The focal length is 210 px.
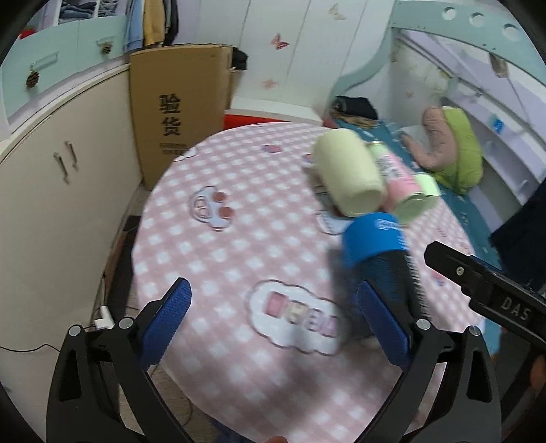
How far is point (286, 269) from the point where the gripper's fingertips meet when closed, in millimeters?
69

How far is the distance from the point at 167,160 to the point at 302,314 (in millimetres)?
1101

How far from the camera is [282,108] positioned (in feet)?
4.466

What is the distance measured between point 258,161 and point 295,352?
255mm

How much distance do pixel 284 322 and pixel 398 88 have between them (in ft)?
6.666

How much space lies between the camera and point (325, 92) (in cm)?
142.9

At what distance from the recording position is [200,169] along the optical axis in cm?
26.8

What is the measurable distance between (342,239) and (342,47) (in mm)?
1674

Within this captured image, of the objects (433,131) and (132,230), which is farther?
(433,131)

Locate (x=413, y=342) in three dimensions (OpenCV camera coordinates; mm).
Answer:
(55, 47, 58)

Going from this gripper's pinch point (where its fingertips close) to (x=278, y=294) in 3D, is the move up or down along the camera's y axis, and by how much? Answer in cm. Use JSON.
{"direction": "down", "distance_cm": 2.9}

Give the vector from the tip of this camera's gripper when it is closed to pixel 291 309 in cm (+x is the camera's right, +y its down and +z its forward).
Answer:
(1.6, 4.1, 4.0)

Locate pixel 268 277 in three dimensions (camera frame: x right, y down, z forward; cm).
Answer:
(-0.4, 5.0, 18.8)

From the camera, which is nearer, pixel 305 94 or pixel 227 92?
pixel 227 92

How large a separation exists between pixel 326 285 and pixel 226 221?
0.121 meters

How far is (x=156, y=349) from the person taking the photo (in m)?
0.066

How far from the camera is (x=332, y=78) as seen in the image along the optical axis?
1.330 meters

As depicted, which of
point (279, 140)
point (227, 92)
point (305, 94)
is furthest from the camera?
point (305, 94)

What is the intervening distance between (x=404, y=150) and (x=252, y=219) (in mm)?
1609

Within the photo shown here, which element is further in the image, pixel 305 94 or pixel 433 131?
pixel 305 94

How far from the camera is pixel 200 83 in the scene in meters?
0.720

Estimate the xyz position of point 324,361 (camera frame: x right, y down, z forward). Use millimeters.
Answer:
(42, 115, 143)

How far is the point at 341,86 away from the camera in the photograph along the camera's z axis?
4.440 feet

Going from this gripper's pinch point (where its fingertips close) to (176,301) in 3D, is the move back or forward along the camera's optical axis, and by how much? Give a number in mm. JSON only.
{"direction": "back", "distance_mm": 37}

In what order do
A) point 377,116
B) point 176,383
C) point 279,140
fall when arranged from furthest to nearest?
1. point 377,116
2. point 279,140
3. point 176,383

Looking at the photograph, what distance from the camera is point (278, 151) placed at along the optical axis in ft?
1.098

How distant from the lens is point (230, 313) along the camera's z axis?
158mm
